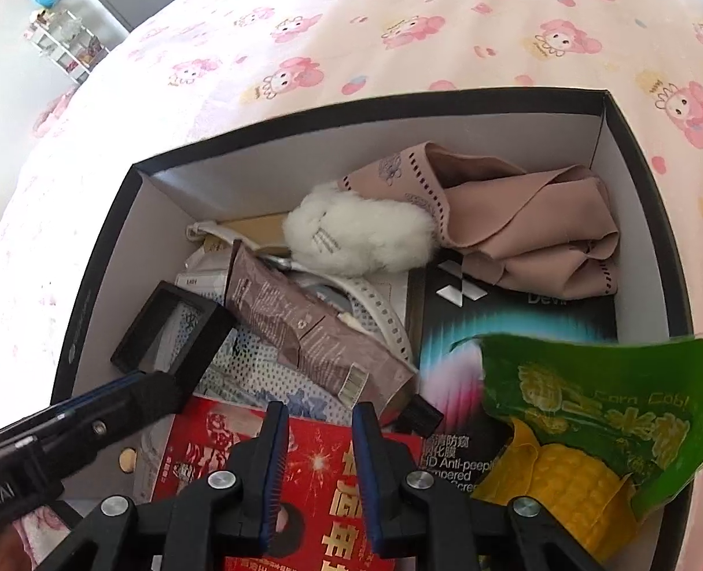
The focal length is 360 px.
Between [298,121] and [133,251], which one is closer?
[298,121]

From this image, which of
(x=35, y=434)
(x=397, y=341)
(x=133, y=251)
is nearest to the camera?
(x=35, y=434)

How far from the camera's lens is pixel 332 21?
40.5cm

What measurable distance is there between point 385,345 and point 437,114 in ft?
0.373

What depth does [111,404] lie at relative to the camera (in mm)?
104

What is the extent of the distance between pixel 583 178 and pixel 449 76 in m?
0.190

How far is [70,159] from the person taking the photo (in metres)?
0.539

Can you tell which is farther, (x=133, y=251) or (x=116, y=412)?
(x=133, y=251)

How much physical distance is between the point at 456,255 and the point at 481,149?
5.9cm

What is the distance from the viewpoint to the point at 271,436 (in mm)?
95

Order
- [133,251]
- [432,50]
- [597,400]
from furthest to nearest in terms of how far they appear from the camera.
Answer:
[432,50] → [133,251] → [597,400]

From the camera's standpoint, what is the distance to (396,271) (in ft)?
0.540

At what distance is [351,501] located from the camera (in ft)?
0.422

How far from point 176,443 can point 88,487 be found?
3.33 inches

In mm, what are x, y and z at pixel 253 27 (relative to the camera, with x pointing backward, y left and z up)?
(-471, 151, 441)

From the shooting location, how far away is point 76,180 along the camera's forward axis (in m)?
0.467

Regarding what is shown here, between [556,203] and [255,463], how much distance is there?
0.159m

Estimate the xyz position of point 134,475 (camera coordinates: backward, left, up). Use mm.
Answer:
(-188, 149, -129)

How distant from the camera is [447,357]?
163 mm

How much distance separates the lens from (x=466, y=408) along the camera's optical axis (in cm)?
15.1

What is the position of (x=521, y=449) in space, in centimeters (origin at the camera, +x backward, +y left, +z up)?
(-11.5, -6.6, -6.0)

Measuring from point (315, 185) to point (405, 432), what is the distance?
0.504ft

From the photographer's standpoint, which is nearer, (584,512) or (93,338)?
(584,512)
